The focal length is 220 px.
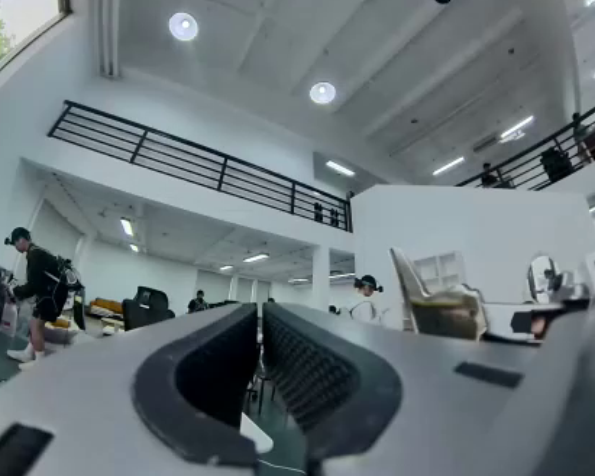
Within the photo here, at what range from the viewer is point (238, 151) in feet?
12.723

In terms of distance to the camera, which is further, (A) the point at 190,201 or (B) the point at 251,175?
(B) the point at 251,175

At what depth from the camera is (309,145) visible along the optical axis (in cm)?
501.1

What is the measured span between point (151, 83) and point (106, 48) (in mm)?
1131

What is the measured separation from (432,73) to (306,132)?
3.585m

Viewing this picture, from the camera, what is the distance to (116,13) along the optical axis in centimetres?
150.3

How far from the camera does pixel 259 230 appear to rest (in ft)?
11.777

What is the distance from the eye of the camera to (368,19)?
10.061 feet

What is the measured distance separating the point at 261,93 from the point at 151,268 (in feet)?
20.923

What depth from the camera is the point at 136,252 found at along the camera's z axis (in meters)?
6.047

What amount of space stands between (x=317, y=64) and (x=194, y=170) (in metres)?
3.730

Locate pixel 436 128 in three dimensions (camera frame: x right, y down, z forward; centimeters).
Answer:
(434.2, -307.6, 568.3)

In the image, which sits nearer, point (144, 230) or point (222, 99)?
point (222, 99)

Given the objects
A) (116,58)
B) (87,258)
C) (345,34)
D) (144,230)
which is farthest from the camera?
(87,258)

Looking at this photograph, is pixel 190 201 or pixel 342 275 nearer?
pixel 190 201

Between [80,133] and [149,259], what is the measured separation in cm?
501.1

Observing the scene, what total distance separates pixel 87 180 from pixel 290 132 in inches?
161.76

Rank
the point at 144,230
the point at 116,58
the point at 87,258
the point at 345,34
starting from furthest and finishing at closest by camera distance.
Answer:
the point at 87,258
the point at 144,230
the point at 345,34
the point at 116,58

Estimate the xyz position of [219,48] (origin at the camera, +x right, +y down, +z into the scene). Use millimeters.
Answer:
(-1554, -4067, 3362)

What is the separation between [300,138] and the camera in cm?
476.5

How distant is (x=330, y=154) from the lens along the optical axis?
5.300 m

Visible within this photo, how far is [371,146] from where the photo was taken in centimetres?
631.0

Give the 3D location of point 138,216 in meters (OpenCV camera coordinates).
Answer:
(-3.011, -0.311, 3.459)
